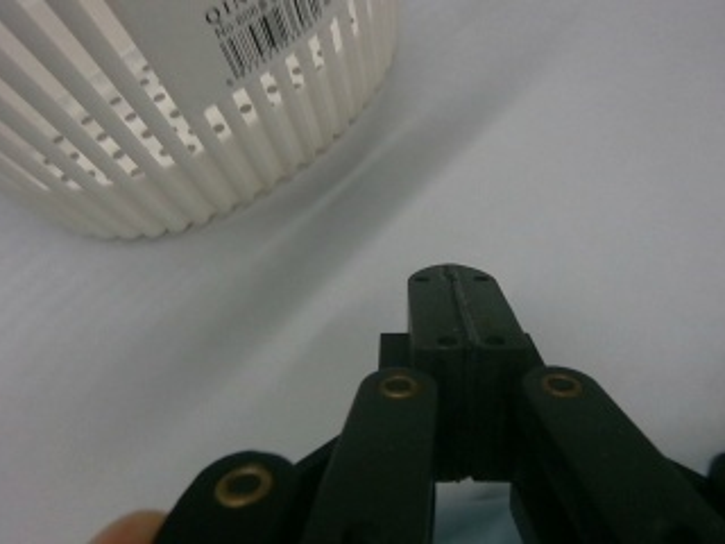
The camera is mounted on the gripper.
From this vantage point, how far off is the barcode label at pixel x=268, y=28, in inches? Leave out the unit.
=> 4.5
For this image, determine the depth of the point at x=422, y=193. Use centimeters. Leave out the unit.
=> 16.0
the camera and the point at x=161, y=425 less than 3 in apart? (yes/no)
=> no
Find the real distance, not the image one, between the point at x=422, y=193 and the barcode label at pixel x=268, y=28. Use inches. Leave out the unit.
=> 2.7
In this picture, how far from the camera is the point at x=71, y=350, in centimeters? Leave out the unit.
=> 15.2
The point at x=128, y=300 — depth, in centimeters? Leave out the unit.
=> 15.7
